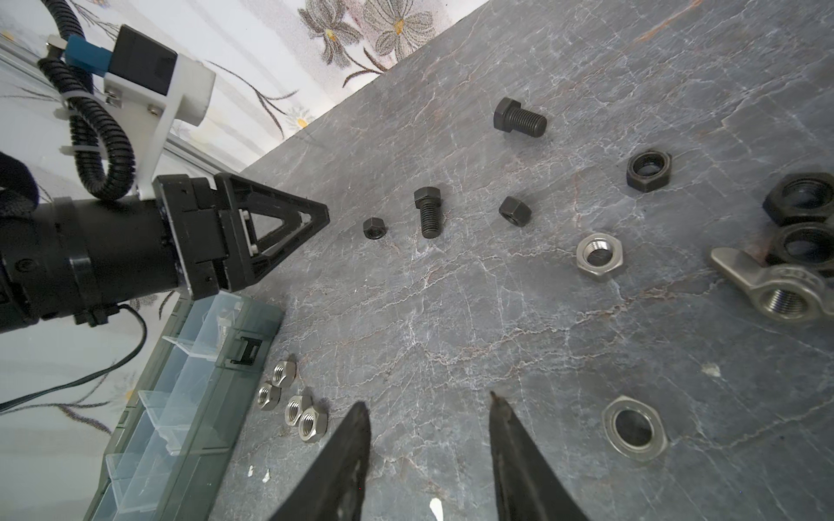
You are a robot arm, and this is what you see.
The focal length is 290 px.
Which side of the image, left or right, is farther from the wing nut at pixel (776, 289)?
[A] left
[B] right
A
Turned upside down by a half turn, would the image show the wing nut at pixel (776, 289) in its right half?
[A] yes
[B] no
B
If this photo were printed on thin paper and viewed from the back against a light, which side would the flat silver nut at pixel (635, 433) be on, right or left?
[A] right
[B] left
B
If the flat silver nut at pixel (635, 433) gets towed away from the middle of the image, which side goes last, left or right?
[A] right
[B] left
B
